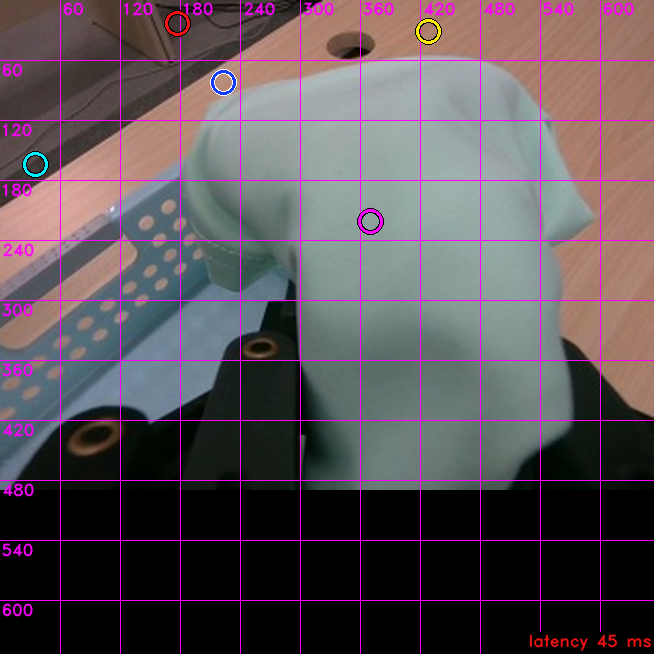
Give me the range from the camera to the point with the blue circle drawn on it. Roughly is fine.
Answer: 43 centimetres.
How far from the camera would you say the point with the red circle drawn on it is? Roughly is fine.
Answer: 175 centimetres.
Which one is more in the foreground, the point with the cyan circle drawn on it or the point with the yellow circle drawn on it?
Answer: The point with the yellow circle drawn on it.
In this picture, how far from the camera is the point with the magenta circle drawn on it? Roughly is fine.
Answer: 7 centimetres.
